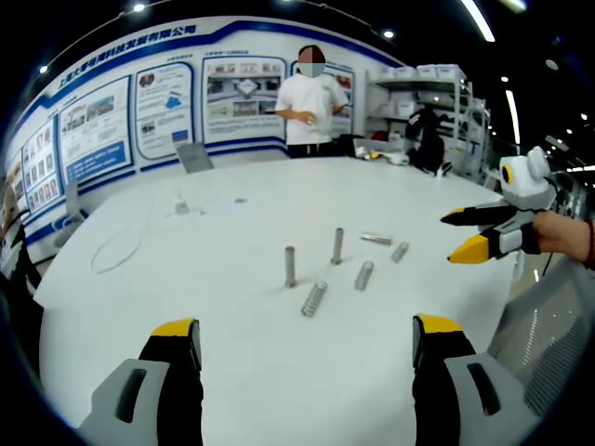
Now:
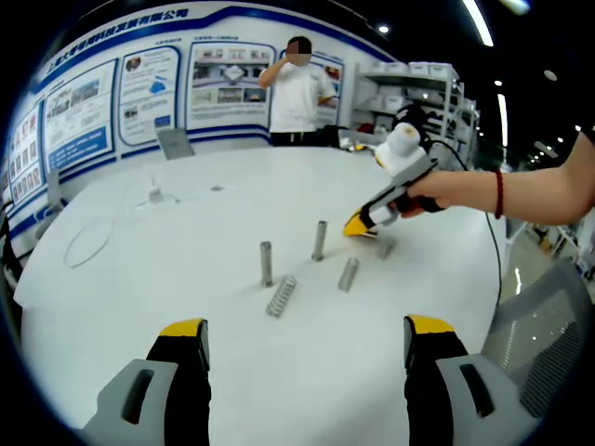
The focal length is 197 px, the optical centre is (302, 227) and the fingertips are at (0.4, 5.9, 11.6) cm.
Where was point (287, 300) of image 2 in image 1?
[319, 302]
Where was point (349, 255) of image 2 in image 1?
[364, 258]
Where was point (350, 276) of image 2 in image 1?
[365, 278]
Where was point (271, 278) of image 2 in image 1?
[294, 279]
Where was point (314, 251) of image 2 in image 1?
[333, 255]
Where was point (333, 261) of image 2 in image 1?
[350, 264]
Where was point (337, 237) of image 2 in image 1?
[353, 242]
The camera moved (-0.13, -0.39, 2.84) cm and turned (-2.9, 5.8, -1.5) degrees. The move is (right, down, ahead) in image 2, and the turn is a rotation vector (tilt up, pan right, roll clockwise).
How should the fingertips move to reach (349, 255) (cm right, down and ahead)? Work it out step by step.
Match in image 1: (364, 258)
Lens distortion: small
With the camera's turn undone = (364, 258) rotated by (2.9, -5.8, 1.5) degrees = (342, 248)
Disparity in x = 342 - 349 = -7 px, too small to triangulate
Depth ≈ 29.1 cm
Right of the camera = (x - centre x) * depth / focal length = (349 - 302) * 29.1 / 197 = 6.9 cm
Down from the camera = (y - centre y) * depth / focal length = (255 - 227) * 29.1 / 197 = 4.1 cm
From the fingertips = (right, down, depth) - fingertips = (6.9, 4.1, 29.1) - (0.4, 5.9, 11.6) = (6.5, -1.8, 17.5) cm
Between the fingers? no
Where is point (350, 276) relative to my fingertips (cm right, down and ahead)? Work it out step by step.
Match in image 1: (365, 278)
Lens distortion: small
With the camera's turn undone = (365, 278) rotated by (2.9, -5.8, 1.5) degrees = (342, 268)
Disparity in x = 342 - 350 = -8 px, too small to triangulate
Depth ≈ 24.0 cm
Right of the camera ≈ 6.0 cm
Down from the camera ≈ 6.2 cm
From the fingertips = (right, down, depth) - fingertips = (6.0, 6.2, 24.0) - (0.4, 5.9, 11.6) = (5.6, 0.3, 12.4) cm
Between the fingers? no
